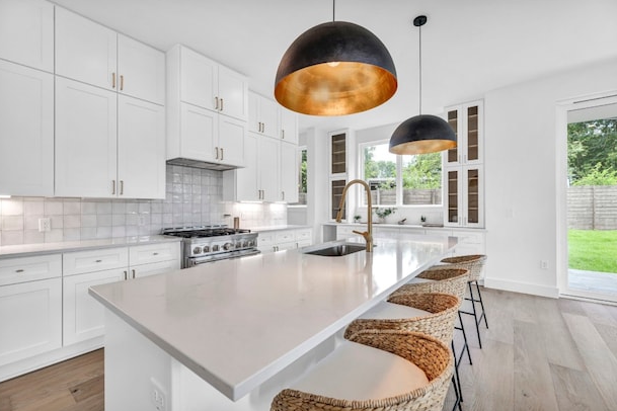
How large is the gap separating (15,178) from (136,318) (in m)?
2.20

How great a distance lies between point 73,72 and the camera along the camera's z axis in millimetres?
2443

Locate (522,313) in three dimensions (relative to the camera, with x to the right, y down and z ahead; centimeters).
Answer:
(234, 118, 312)

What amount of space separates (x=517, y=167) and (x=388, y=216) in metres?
2.21

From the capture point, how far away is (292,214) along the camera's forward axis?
666 cm

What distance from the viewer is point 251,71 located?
356cm

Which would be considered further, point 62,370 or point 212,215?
point 212,215

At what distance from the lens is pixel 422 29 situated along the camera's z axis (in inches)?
107

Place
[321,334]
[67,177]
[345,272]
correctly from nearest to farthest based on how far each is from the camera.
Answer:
[321,334], [345,272], [67,177]

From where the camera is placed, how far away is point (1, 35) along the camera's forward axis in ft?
6.93

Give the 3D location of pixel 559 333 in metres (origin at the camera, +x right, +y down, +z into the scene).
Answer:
(2.32, 1.18, 2.63)

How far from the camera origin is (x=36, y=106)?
7.41 ft

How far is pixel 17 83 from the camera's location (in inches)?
85.7

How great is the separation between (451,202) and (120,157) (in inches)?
175

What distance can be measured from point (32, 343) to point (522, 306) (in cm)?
464

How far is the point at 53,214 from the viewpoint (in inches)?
99.9

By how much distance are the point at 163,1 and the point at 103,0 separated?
471mm

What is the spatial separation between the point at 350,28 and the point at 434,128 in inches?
57.3

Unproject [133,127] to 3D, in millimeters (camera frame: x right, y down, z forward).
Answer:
(-1708, -764, 2833)

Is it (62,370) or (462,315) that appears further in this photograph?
(462,315)

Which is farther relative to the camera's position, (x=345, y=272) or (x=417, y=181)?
(x=417, y=181)

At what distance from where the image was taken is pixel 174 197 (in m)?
3.40

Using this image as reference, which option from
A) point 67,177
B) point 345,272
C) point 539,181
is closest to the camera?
point 345,272
